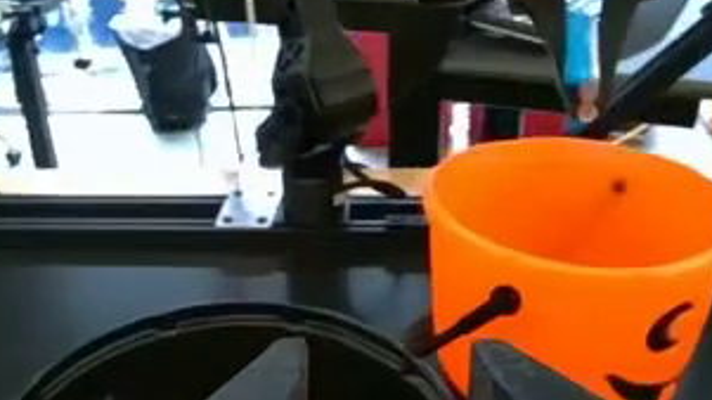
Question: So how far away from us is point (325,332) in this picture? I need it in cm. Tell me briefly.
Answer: The camera sees point (325,332) at a depth of 34.3 centimetres.

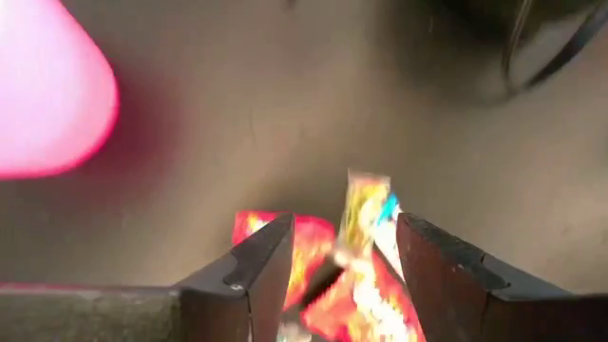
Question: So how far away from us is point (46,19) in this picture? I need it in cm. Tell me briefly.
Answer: The camera sees point (46,19) at a depth of 15.1 centimetres.

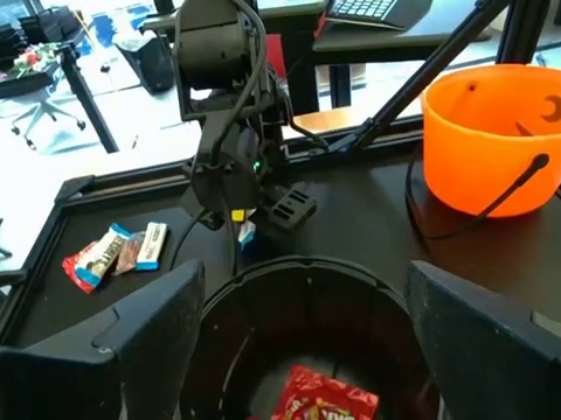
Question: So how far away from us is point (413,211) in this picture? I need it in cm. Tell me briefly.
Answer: The camera sees point (413,211) at a depth of 51.0 centimetres.

